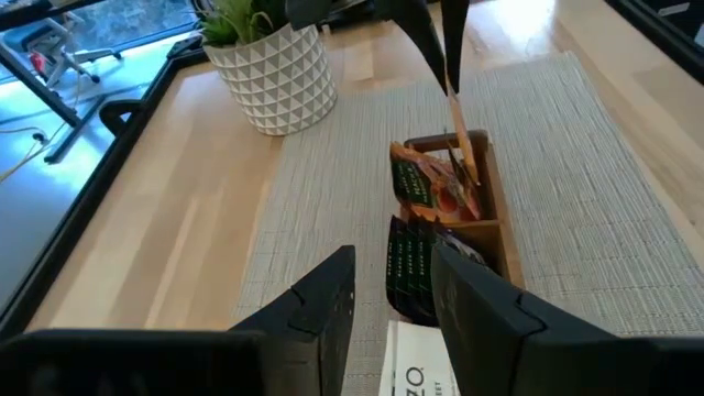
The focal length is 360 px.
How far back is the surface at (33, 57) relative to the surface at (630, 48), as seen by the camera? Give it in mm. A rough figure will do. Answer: 2728
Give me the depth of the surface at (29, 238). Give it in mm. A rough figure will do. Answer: 1949
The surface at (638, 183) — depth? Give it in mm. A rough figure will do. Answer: 302
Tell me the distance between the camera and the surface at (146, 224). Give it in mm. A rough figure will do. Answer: 422
